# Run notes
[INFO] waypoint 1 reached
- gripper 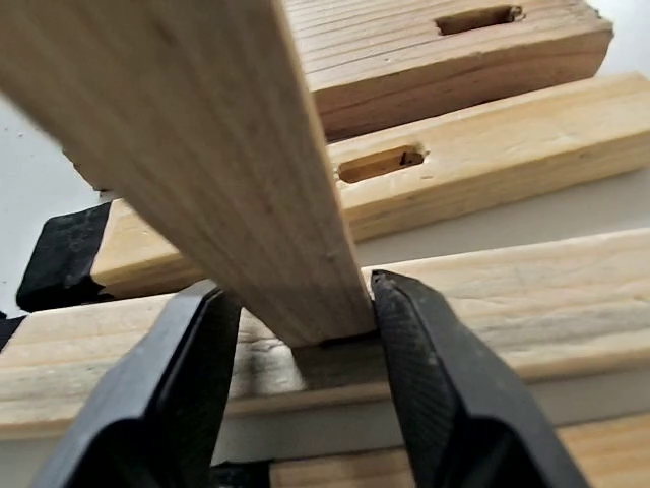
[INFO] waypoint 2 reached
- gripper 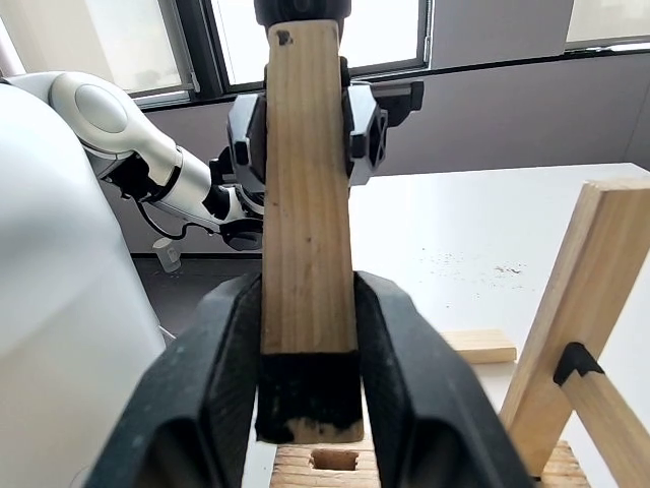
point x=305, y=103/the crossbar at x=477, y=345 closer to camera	point x=305, y=103
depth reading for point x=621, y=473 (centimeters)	14
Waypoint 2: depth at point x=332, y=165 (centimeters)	11
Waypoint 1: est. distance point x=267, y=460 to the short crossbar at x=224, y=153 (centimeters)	9
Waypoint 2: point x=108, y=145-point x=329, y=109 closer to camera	point x=329, y=109
